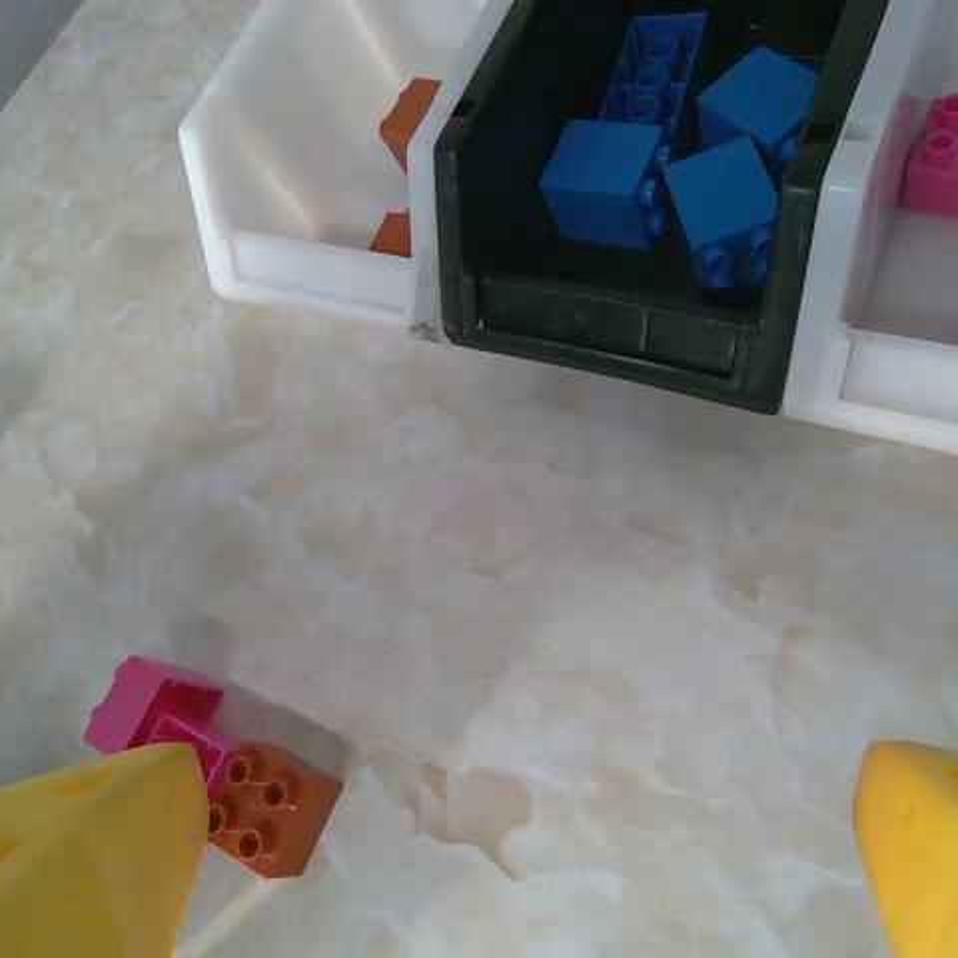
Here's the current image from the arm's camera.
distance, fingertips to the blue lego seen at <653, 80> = 11.7in
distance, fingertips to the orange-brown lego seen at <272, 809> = 7.1in
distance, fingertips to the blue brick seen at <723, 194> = 8.8in
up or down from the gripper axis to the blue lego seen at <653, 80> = up
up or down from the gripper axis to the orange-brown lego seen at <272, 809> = down
